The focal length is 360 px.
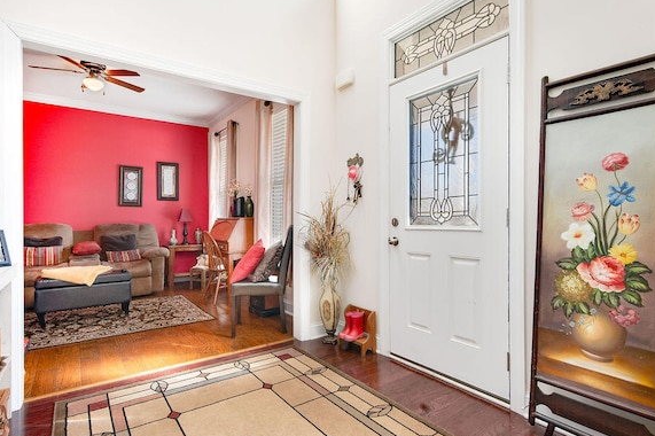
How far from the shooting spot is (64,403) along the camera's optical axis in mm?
2204

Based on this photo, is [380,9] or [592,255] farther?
[380,9]

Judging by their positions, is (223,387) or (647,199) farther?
(223,387)

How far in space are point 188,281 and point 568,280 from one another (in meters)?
5.89

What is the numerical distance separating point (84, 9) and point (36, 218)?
13.8ft

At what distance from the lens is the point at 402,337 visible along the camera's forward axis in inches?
112

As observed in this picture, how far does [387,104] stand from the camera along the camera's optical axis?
2.96 m

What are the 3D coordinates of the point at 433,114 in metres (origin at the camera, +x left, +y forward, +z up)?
(-0.77, 2.66, 0.76)

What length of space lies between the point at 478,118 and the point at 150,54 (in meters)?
2.31

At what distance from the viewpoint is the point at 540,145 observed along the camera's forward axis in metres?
1.95

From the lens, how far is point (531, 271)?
6.75ft

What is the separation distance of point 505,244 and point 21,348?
300 cm

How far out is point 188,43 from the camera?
2.78 metres

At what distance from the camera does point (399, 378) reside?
8.41ft

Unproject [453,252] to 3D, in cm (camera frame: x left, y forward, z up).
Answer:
(-86, 247, -24)

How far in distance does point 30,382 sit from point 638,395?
353 centimetres

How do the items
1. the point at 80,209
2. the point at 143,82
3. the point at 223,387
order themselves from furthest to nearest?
the point at 80,209 → the point at 143,82 → the point at 223,387

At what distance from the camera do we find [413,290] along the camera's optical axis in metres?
2.76

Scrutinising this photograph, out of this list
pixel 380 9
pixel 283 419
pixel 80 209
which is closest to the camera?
pixel 283 419

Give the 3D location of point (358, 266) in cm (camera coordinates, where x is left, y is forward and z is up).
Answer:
(-28, 326, -44)

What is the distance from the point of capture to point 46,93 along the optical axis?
17.3ft

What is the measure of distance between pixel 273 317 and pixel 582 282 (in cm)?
312

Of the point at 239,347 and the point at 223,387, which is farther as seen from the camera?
the point at 239,347
